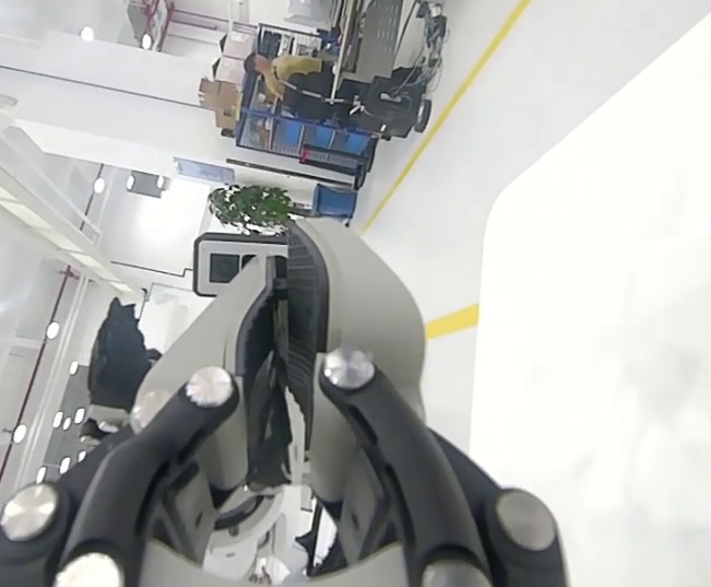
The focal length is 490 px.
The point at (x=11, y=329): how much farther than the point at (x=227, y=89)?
Around 1.07 metres
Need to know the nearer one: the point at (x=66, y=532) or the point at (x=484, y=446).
The point at (x=66, y=532)
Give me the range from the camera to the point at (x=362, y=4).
Around 3.78 metres
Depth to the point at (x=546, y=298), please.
Around 0.48 metres
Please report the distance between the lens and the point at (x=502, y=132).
Around 2.36 metres
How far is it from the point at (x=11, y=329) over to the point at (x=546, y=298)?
Around 7.31 metres
